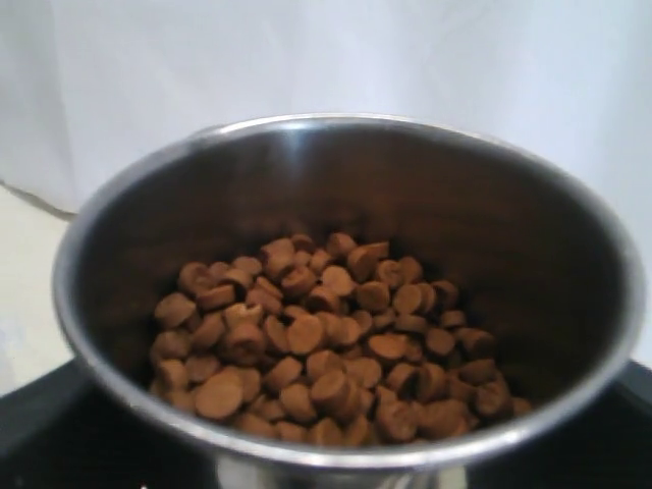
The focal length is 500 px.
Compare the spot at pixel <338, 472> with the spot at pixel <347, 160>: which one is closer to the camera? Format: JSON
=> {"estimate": "spot at pixel <338, 472>"}
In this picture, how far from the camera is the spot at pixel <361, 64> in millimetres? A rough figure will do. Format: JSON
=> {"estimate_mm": 359}
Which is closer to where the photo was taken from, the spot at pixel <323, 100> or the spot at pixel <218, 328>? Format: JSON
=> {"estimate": "spot at pixel <218, 328>"}
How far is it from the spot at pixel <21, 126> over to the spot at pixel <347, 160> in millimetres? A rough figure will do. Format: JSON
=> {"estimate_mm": 479}
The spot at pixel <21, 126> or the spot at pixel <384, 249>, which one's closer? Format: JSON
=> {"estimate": "spot at pixel <384, 249>"}
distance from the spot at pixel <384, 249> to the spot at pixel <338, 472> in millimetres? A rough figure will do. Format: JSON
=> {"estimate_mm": 72}
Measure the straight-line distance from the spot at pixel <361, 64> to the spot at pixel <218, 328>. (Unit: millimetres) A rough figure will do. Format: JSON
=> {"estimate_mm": 296}
